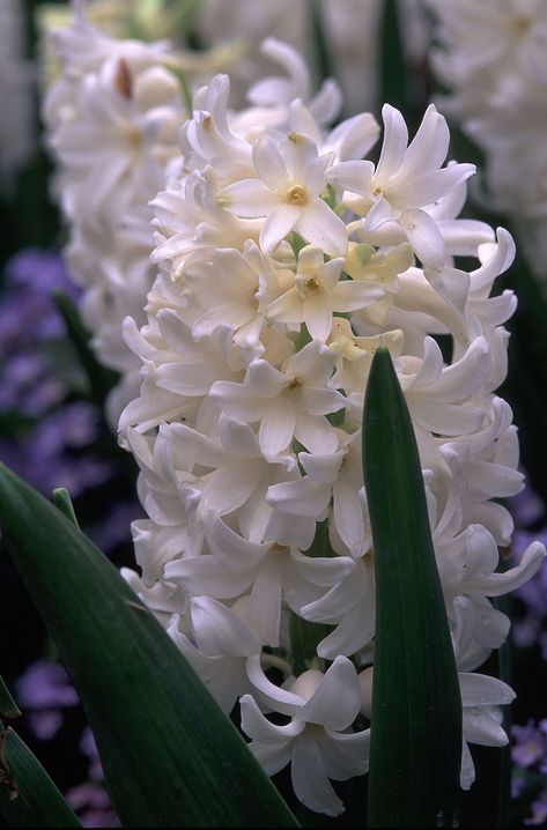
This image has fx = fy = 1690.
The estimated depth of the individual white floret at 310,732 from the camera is 34.1 cm.
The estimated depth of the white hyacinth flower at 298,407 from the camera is 33.7 cm.
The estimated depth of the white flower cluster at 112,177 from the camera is 48.9 cm.
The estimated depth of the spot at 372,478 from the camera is 31.8 cm.
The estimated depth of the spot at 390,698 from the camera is 32.6 cm.
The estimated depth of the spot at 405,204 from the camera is 34.4 cm.
